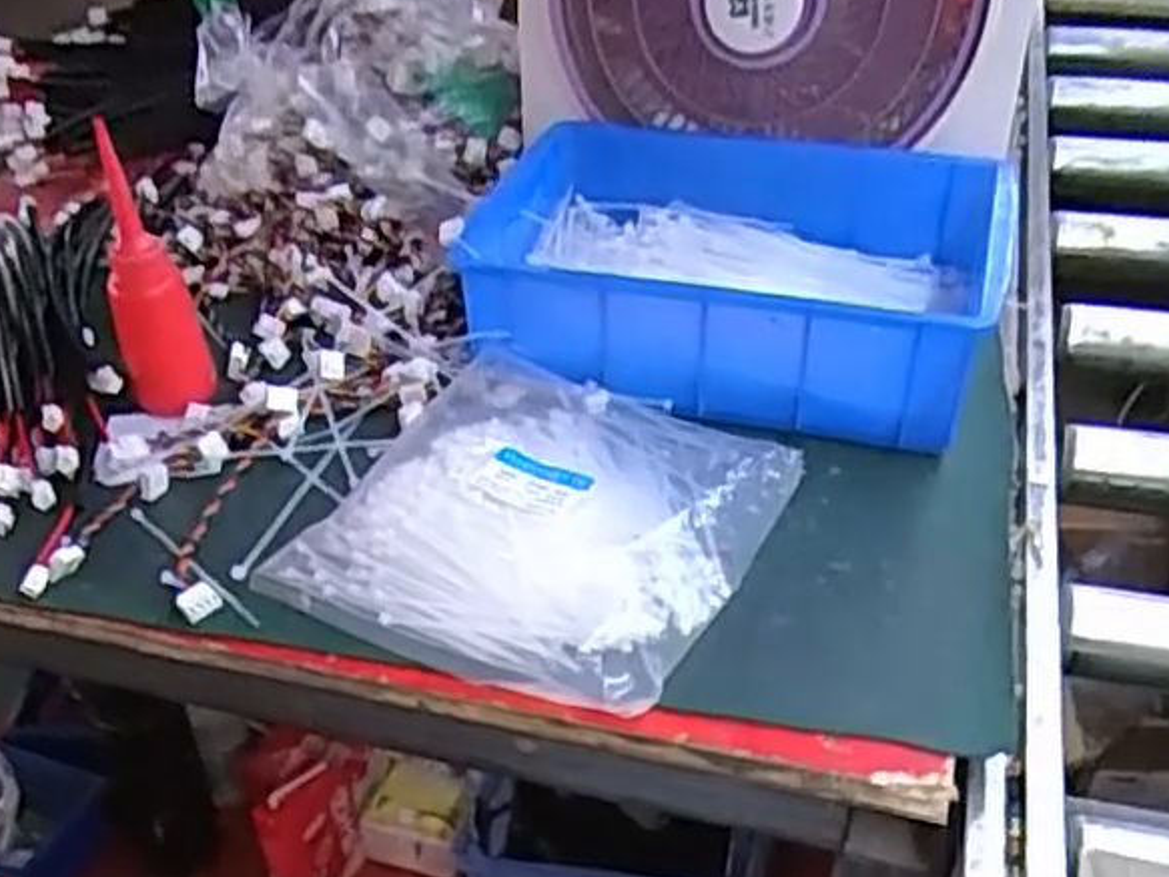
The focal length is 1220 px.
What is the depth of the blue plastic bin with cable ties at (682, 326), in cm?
72.8
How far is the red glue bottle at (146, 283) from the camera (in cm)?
66.2
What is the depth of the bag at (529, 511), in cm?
60.7
